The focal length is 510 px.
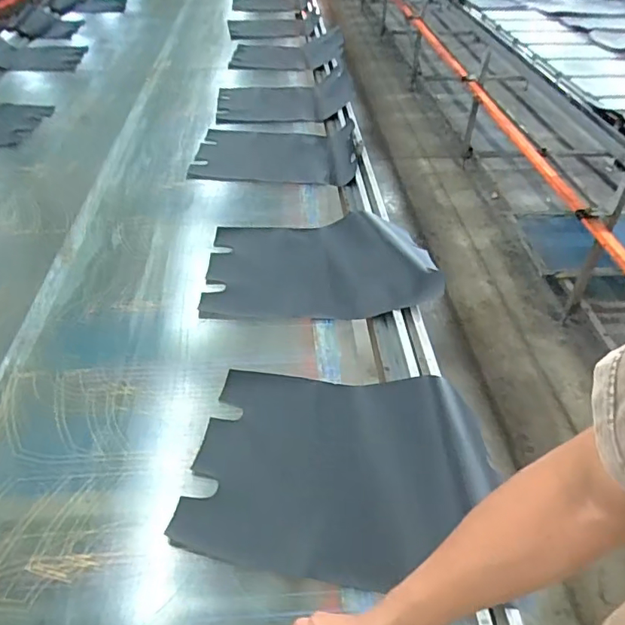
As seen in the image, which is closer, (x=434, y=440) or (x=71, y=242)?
(x=434, y=440)

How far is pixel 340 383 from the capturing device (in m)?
0.874

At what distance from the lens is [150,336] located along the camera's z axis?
94.4 cm

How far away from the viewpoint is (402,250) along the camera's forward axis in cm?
108.0

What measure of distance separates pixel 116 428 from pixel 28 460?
5.01 inches

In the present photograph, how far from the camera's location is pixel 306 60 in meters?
2.222

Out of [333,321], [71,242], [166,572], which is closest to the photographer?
[166,572]

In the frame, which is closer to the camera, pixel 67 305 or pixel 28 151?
pixel 67 305

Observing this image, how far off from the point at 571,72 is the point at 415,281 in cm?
153.9

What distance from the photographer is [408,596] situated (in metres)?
0.461

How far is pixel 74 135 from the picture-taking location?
1653 millimetres

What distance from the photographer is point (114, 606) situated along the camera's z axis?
60.5 cm

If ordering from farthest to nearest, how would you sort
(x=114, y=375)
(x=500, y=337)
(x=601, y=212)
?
(x=500, y=337) > (x=601, y=212) > (x=114, y=375)

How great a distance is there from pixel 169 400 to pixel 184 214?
571mm

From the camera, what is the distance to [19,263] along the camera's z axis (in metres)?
1.145

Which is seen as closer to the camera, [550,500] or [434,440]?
[550,500]

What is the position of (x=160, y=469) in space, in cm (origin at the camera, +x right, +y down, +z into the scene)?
(-22.5, 23.2, 74.8)

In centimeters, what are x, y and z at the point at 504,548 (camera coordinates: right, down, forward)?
(16.1, 19.9, 42.6)

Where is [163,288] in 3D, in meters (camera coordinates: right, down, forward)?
(-0.310, -0.051, 1.052)

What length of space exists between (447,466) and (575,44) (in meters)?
2.320

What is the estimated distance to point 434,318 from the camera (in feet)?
6.750

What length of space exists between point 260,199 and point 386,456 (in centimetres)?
80.4

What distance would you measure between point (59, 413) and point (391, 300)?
2.030 feet
